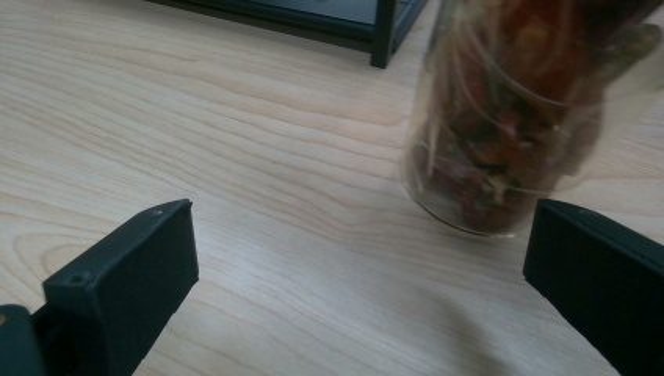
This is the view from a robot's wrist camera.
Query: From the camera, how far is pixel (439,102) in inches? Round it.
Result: 4
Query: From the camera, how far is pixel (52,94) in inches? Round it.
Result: 7
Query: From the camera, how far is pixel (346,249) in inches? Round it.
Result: 5
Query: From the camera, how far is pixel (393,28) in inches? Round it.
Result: 7
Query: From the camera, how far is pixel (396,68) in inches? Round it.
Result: 8
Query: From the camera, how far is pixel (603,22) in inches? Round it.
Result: 3
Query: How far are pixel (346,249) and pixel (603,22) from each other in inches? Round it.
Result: 4
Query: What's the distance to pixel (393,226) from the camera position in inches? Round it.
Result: 5
